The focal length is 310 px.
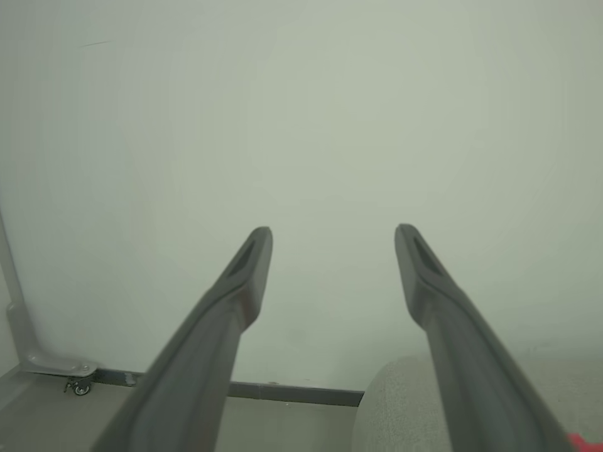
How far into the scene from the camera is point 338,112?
2.028 ft

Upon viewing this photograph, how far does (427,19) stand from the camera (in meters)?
0.543

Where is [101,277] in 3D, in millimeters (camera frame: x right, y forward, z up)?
(-515, 818, -132)

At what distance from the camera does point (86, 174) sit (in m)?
0.744

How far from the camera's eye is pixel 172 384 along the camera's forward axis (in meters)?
0.062

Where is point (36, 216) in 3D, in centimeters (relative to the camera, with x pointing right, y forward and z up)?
(-66.9, 79.6, 2.3)

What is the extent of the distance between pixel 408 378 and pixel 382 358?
0.341m

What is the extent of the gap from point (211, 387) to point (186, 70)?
0.704 meters

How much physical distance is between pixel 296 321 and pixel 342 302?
12.6 centimetres

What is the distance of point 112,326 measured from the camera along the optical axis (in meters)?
0.859

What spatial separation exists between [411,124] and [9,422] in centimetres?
119.9

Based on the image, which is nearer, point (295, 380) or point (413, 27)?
point (413, 27)

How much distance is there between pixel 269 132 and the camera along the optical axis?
2.136 ft

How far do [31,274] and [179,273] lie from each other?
429mm

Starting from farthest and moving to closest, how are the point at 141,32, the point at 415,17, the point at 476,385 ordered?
the point at 141,32
the point at 415,17
the point at 476,385

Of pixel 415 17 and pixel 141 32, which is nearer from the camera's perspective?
pixel 415 17

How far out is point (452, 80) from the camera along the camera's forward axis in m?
0.566

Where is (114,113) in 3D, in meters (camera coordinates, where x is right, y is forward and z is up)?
(-0.409, 0.690, 0.247)

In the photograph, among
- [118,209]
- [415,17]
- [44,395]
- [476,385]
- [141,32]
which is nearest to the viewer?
[476,385]

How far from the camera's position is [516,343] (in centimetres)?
70.7

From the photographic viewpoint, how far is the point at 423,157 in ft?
2.029

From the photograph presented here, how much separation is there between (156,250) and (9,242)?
0.421 metres

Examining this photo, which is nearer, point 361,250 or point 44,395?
point 361,250
